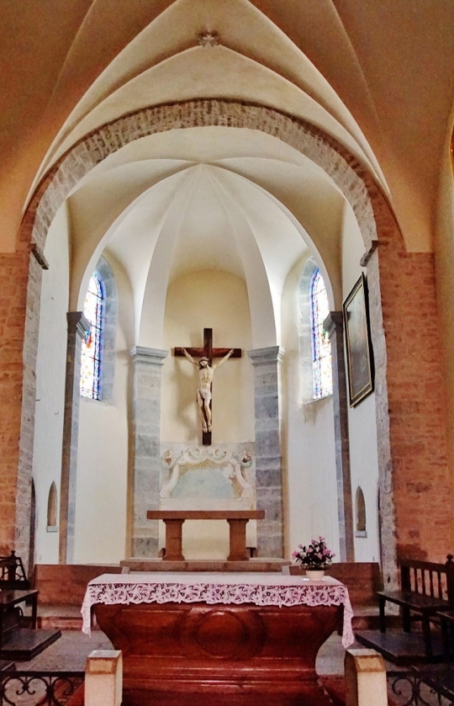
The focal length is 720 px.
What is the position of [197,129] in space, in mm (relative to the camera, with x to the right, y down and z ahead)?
(-547, -4095, 13125)

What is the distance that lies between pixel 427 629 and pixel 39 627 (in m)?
5.08

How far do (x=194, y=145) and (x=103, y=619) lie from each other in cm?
969

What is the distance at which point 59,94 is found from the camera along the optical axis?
10.1m

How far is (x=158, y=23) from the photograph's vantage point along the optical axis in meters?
9.72

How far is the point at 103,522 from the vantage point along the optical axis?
604 inches

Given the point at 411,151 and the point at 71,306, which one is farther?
the point at 71,306

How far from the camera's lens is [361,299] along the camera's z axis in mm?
12500

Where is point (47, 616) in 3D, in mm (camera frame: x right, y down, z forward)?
(-2361, 3457, 9628)

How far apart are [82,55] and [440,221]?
5.53m

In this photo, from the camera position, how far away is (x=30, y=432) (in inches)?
416

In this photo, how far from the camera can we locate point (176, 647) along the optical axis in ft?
21.3

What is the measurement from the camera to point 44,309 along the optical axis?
12.3 m

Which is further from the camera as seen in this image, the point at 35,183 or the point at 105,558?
the point at 105,558

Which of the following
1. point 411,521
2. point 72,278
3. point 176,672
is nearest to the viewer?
point 176,672

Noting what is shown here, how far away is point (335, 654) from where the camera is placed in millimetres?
8203

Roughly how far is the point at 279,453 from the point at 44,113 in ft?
29.2

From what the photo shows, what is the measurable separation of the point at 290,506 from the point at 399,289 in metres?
6.88

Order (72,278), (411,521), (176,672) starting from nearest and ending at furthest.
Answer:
(176,672) → (411,521) → (72,278)

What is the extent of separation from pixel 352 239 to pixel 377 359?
11.5 ft

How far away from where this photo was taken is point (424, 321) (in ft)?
34.3

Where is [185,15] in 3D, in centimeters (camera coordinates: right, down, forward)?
(-57, -460, 972)

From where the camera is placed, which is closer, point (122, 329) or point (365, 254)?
point (365, 254)
